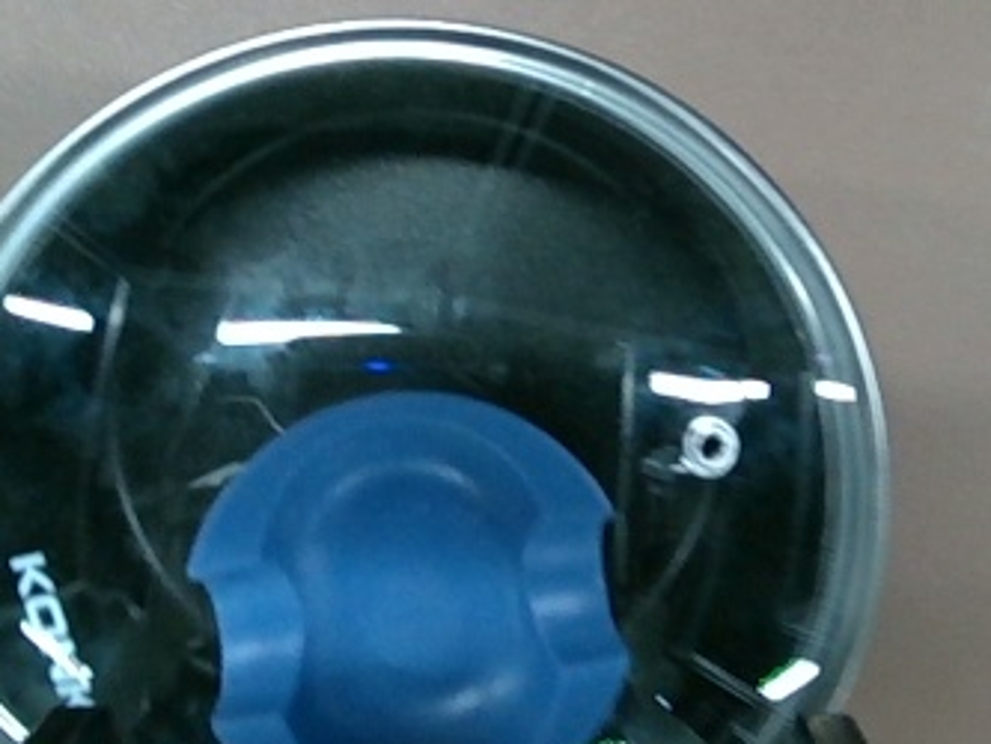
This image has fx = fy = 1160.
Aiming the tool tip at the lid seen at column 397, row 421 without moving forward requires 1 centimeter left and 4 centimeters up.
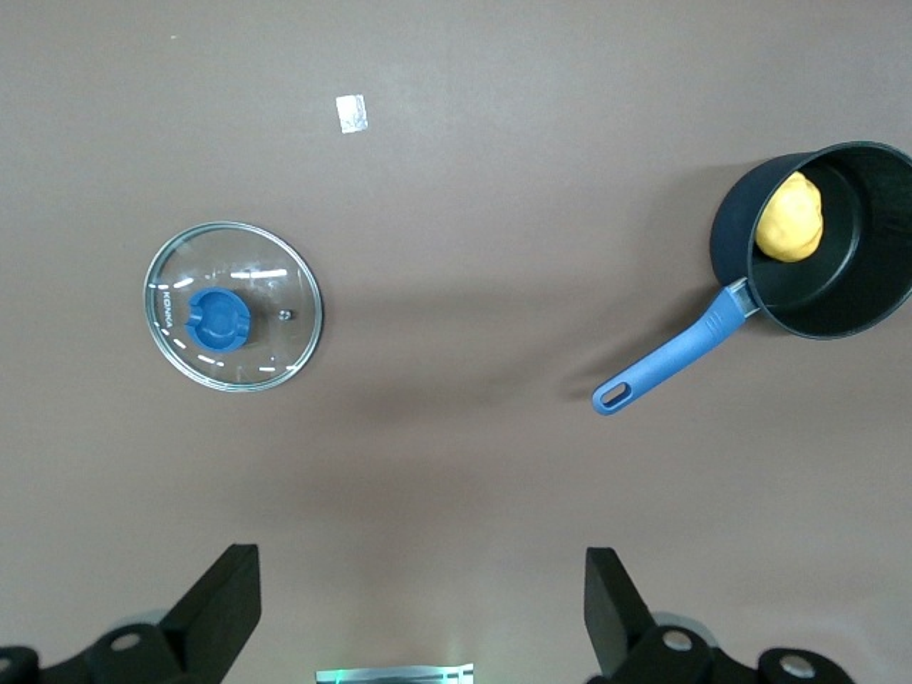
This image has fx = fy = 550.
Aiming the tool tip at the lid without moving forward requires 19 centimeters left and 8 centimeters up.
